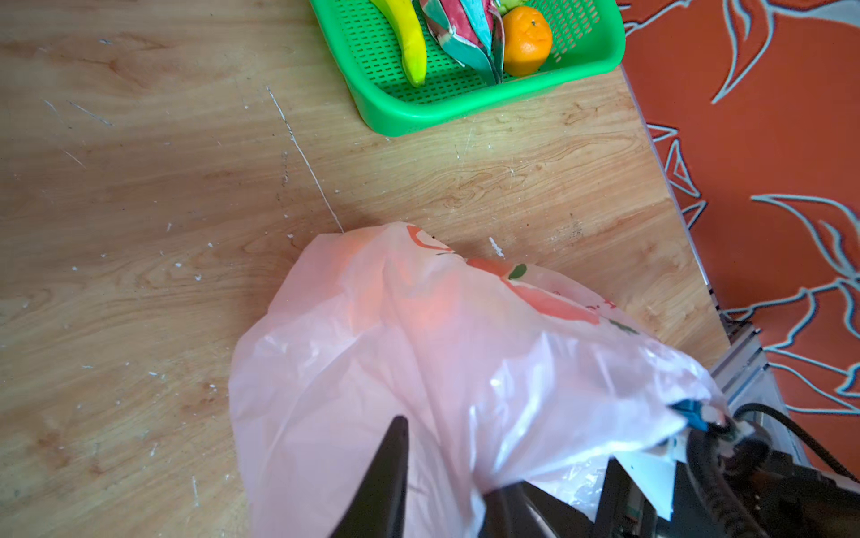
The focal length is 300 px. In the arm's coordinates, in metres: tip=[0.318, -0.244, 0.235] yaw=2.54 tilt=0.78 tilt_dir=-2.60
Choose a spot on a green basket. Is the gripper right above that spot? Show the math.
Green basket: pixel (464, 108)
Where the gripper would land: (433, 431)
Gap right in the picture ≈ 0.078 m
Gap up in the picture ≈ 0.214 m
Picture right, in the arm's axes = (cos(yaw), sin(yaw)) = (cos(2.54), sin(2.54)) = (-0.824, 0.566)
Picture up, in the arm's axes = (-sin(yaw), cos(yaw)) = (-0.566, -0.824)
Move = gap right × picture right + gap up × picture up = 0.078 × (-0.824, 0.566) + 0.214 × (-0.566, -0.824) = (-0.185, -0.132) m
Goal = tip + move = (0.318, -0.244) + (-0.185, -0.132) = (0.133, -0.376) m
Length of the move = √((-0.185)² + (-0.132)²) = 0.227 m
Lined up (within 0.02 m)? 0.227 ≥ 0.02, so no
